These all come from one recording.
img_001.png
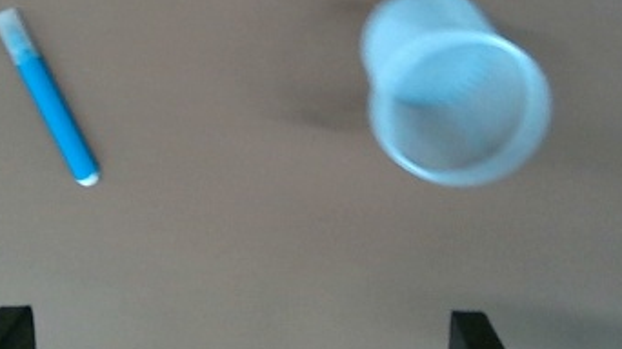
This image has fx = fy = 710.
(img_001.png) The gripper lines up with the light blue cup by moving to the right.
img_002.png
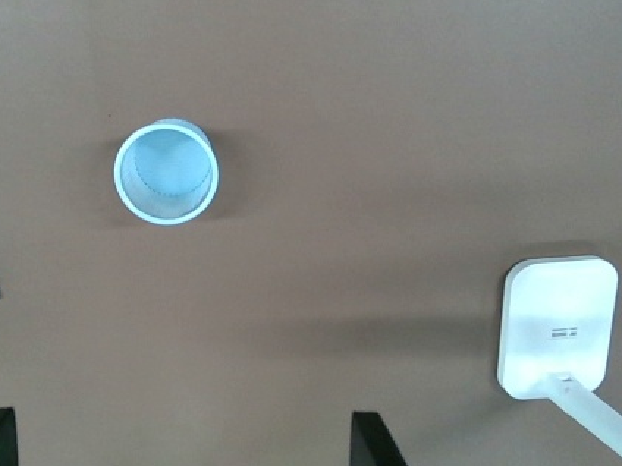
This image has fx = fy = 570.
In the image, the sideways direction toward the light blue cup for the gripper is left.
